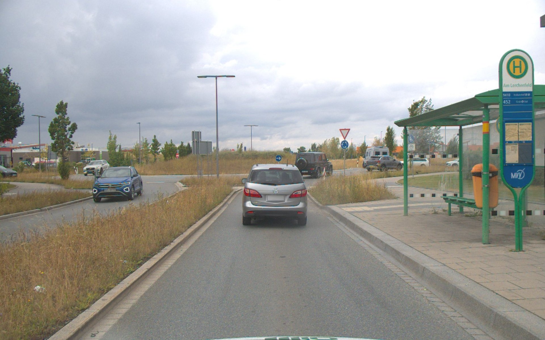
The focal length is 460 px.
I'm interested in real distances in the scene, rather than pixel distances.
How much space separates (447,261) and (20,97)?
31182mm

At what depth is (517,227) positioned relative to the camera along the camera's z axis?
9.14 m

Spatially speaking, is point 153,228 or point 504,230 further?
point 153,228

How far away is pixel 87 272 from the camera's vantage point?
597 cm

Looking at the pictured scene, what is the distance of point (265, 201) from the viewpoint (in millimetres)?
11606

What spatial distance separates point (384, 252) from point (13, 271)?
5.82 meters

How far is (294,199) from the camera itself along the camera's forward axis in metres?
11.7

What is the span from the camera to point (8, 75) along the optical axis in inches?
1151

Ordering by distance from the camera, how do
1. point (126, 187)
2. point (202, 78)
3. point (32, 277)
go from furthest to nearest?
point (202, 78) > point (126, 187) > point (32, 277)

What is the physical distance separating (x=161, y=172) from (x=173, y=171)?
124 cm

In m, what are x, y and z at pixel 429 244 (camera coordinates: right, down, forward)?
(2.66, 1.28, 7.99)

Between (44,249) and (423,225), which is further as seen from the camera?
(423,225)

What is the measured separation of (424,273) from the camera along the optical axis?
6482 mm

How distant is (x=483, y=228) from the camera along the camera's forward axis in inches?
367

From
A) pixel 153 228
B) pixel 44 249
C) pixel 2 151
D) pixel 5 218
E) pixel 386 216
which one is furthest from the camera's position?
pixel 2 151

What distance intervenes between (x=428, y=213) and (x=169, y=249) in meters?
7.36

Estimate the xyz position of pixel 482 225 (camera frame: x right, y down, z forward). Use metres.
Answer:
(4.33, 1.17, 9.68)

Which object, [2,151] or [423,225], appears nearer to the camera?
[423,225]

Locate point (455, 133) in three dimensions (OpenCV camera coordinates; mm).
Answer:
(4766, -878, 12266)

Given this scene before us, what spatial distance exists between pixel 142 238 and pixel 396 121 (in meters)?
7.29

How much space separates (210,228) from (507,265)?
282 inches

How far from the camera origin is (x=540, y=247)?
7159mm

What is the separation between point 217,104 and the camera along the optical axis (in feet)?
103
